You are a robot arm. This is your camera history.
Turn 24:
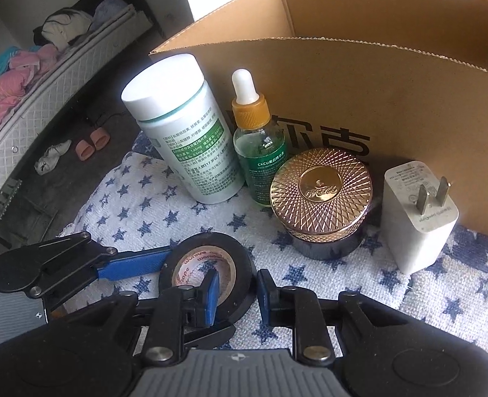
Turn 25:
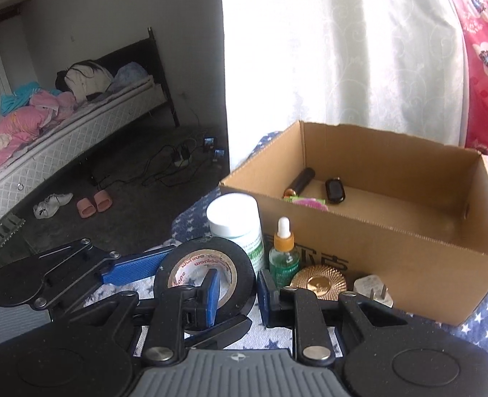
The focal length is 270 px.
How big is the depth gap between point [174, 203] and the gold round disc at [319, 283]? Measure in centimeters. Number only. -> 115.1
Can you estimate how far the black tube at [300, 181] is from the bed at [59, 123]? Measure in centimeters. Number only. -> 192.2
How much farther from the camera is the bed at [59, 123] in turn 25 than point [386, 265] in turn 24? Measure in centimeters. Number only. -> 145.4
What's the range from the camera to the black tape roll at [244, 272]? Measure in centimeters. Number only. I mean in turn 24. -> 14.2
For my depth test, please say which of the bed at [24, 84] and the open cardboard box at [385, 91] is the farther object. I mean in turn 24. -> bed
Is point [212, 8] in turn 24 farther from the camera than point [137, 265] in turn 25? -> yes
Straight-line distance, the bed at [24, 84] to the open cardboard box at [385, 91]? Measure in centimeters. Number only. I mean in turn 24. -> 216.5
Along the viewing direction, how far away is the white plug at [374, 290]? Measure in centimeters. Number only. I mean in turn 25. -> 22.4
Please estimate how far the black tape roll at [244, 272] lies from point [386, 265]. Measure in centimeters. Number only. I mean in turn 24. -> 8.6
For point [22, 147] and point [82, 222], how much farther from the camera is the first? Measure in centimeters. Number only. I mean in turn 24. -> 97.4
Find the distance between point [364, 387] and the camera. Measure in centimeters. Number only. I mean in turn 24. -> 4.2
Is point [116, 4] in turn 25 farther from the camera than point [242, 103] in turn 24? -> yes
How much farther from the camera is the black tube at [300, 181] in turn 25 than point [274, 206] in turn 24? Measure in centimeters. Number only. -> 30.4
